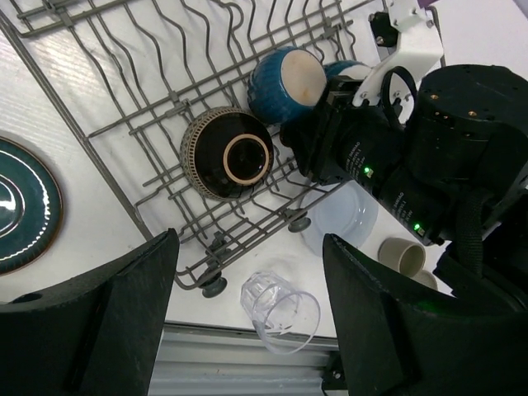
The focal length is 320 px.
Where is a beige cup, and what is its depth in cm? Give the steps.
Position in the image: (402, 255)
Opposite edges: (382, 244), (423, 265)
Size in pixels = sqrt((423 - 382)^2 + (265 - 244)^2) = 46 px
Physical size ≈ 7.7 cm
Depth = focal length * physical size / size in pixels = 320 * 7.7 / 46 = 53.6 cm
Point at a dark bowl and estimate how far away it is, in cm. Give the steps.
Position in the image: (226, 152)
Opposite edges: (226, 107), (226, 200)
Size in pixels = 200 - 107 = 93 px
Physical size ≈ 10.0 cm
Depth = focal length * physical size / size in pixels = 320 * 10.0 / 93 = 34.4 cm
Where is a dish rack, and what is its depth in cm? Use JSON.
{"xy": [200, 49], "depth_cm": 36.7}
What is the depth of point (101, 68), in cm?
30.1
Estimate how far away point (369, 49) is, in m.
0.473
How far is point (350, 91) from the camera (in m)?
0.269
